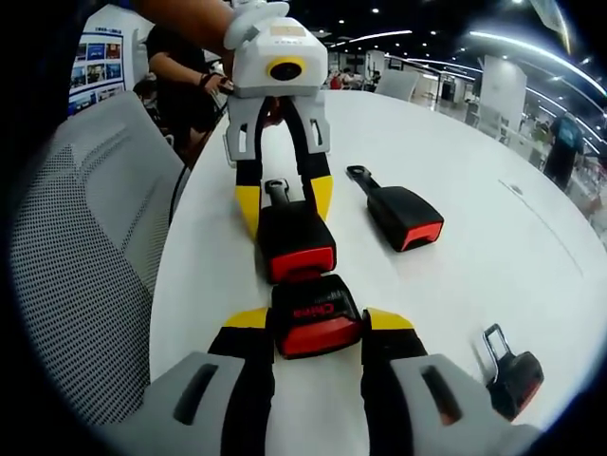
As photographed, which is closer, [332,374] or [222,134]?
[332,374]

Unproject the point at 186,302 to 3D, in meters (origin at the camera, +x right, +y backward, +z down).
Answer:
(-0.104, -0.136, 0.065)

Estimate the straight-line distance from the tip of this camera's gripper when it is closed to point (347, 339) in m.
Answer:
0.031

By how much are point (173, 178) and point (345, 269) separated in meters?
0.297

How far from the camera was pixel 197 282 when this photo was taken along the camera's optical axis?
0.499 feet

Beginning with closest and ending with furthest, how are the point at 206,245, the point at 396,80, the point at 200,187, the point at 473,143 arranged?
1. the point at 206,245
2. the point at 200,187
3. the point at 473,143
4. the point at 396,80

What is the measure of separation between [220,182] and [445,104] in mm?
6484

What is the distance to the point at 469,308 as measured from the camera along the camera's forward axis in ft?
0.395

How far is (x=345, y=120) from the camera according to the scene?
0.562 metres

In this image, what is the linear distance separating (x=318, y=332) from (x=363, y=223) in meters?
0.132

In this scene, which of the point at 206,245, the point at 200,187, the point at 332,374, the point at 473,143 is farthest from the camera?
the point at 473,143

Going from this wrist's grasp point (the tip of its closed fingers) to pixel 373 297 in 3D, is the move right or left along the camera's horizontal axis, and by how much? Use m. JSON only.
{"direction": "right", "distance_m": 0.044}

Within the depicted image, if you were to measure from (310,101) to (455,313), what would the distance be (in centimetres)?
22.6

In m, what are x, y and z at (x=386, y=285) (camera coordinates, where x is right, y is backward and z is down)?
(0.061, -0.148, 0.049)

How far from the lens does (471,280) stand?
14.0 centimetres

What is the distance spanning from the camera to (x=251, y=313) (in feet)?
0.321

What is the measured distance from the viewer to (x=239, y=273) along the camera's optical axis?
0.528 feet

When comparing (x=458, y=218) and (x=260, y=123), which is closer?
(x=260, y=123)

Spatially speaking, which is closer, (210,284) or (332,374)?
(332,374)

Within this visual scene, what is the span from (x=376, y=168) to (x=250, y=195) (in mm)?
214

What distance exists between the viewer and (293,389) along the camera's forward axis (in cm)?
9.2

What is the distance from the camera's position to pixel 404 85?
1213 millimetres

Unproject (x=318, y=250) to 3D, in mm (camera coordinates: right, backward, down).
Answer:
(5, -140, 18)

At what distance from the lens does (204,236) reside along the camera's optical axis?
0.196m

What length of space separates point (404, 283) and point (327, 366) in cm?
9.0

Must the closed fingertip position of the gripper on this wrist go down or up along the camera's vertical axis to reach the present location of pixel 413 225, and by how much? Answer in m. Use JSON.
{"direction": "up", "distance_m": 0.061}

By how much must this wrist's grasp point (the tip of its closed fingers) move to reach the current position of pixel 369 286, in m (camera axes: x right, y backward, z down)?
(0.043, -0.024, -0.013)
